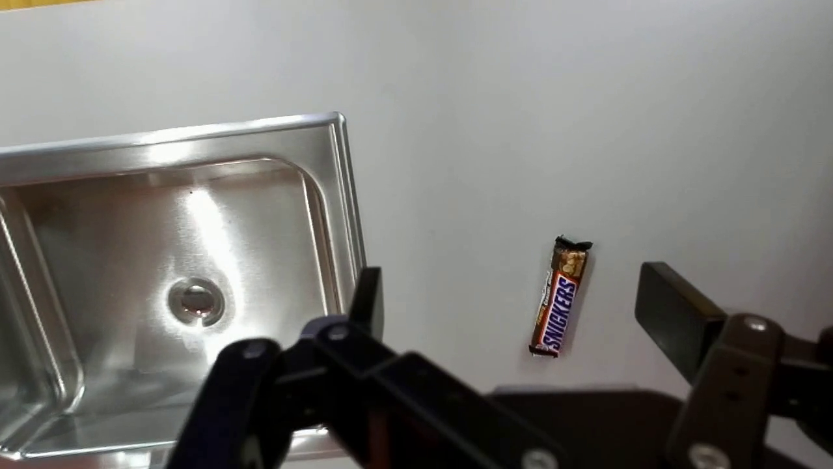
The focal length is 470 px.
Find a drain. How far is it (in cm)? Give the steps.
Location: (195, 297)
Edge pixels: (168, 302), (222, 302)
Size in the image = 222 - 168 = 54 px
True size ≈ 6.7 cm
Depth = focal length · true size / size in the image = 470 · 6.7 / 54 = 58.3 cm
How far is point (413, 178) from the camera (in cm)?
43.9
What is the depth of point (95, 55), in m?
0.41
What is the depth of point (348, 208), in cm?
44.6
